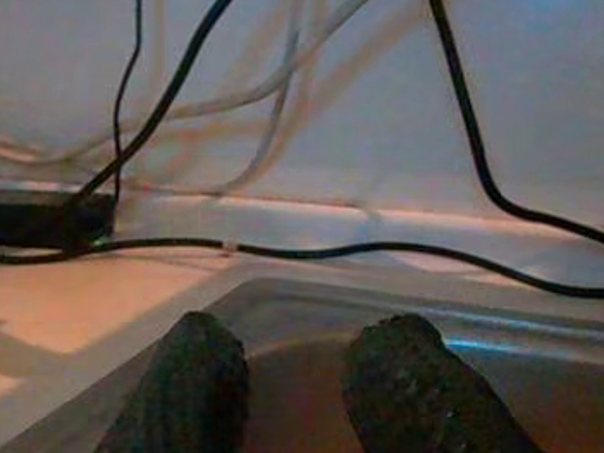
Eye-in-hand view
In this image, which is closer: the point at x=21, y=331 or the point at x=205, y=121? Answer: the point at x=21, y=331
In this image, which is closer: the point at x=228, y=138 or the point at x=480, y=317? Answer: the point at x=480, y=317
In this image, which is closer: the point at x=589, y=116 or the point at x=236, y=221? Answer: the point at x=589, y=116
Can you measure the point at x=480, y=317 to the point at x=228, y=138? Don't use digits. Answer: twenty-one centimetres
